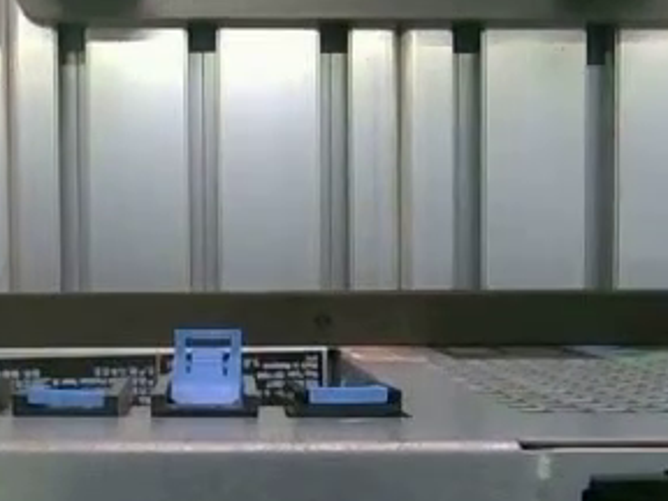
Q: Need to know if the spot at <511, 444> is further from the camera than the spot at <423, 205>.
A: No.
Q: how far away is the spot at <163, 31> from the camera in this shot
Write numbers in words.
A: Two hundred seventy-eight millimetres.
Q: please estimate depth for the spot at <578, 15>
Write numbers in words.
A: Two hundred ninety millimetres.
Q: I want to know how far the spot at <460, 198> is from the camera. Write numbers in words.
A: Two hundred eighty-five millimetres.
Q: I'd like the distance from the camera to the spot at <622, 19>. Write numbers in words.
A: Two hundred ninety-two millimetres.
